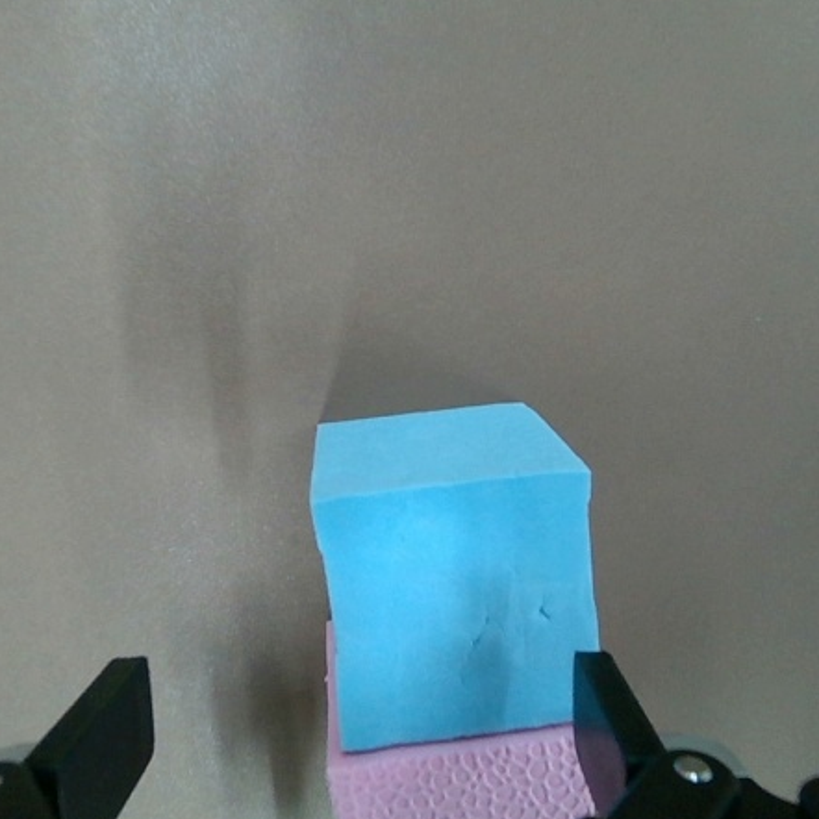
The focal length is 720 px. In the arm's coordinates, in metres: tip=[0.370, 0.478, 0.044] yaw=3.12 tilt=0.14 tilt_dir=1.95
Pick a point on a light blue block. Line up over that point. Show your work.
Light blue block: pixel (453, 571)
Where the gripper would land: (363, 666)
Offset right in the image ~ 0.018 m
Offset up in the image ~ 0.031 m
Image right, in the arm's axes = (cos(yaw), sin(yaw)) = (cos(3.12), sin(3.12)) = (-1.000, 0.022)
Image up, in the arm's axes = (-sin(yaw), cos(yaw)) = (-0.022, -1.000)
Move = offset right * image right + offset up * image up = 0.018 * (-1.000, 0.022) + 0.031 * (-0.022, -1.000) = (-0.019, -0.031) m
New position = tip + move = (0.370, 0.478) + (-0.019, -0.031) = (0.351, 0.447) m
Length of the move = sqrt((-0.019)**2 + (-0.031)**2) = 0.036 m
Lined up to begin with (within 0.02 m)? 0.036 >= 0.02, so no
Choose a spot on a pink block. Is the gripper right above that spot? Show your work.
Pink block: pixel (462, 801)
Where the gripper would land: (363, 666)
Offset right in the image ~ 0.019 m
Offset up in the image ~ -0.018 m
Image right, in the arm's axes = (cos(yaw), sin(yaw)) = (cos(3.12), sin(3.12)) = (-1.000, 0.022)
Image up, in the arm's axes = (-sin(yaw), cos(yaw)) = (-0.022, -1.000)
Move = offset right * image right + offset up * image up = 0.019 * (-1.000, 0.022) + (-0.018) * (-0.022, -1.000) = (-0.019, 0.018) m
New position = tip + move = (0.370, 0.478) + (-0.019, 0.018) = (0.351, 0.496) m
Length of the move = sqrt((-0.019)**2 + 0.018**2) = 0.026 m
Lined up (within 0.02 m)? 0.026 >= 0.02, so no
